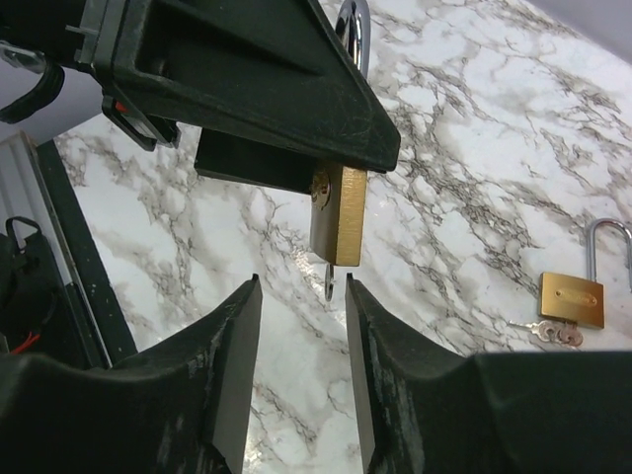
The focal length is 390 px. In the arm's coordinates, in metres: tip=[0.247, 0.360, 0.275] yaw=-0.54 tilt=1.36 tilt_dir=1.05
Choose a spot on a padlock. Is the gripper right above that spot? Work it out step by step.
Padlock: at (569, 298)
Spot straight below the gripper: (337, 384)
Offset right in the picture ≈ 0.228 m
Offset up in the picture ≈ 0.068 m
Picture right, in the arm's axes = (cos(yaw), sin(yaw)) = (cos(-0.54), sin(-0.54)) = (0.858, -0.514)
Picture up, in the arm's axes = (-sin(yaw), cos(yaw)) = (0.514, 0.858)
Move = offset right × picture right + offset up × picture up = 0.228 × (0.858, -0.514) + 0.068 × (0.514, 0.858) = (0.231, -0.059) m
New position = tip + move = (0.247, 0.360) + (0.231, -0.059) = (0.478, 0.301) m
Length of the move = √(0.231² + (-0.059)²) = 0.238 m
Lined up (within 0.02 m)? 0.238 ≥ 0.02, so no
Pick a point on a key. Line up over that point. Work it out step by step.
Key: at (547, 331)
Spot straight below the gripper: (337, 384)
Offset right in the picture ≈ 0.206 m
Offset up in the picture ≈ 0.041 m
Picture right, in the arm's axes = (cos(yaw), sin(yaw)) = (cos(-0.54), sin(-0.54)) = (0.858, -0.514)
Picture up, in the arm's axes = (-sin(yaw), cos(yaw)) = (0.514, 0.858)
Move = offset right × picture right + offset up × picture up = 0.206 × (0.858, -0.514) + 0.041 × (0.514, 0.858) = (0.198, -0.071) m
New position = tip + move = (0.247, 0.360) + (0.198, -0.071) = (0.445, 0.289) m
Length of the move = √(0.198² + (-0.071)²) = 0.210 m
Lined up already (within 0.02 m)? 0.210 ≥ 0.02, so no
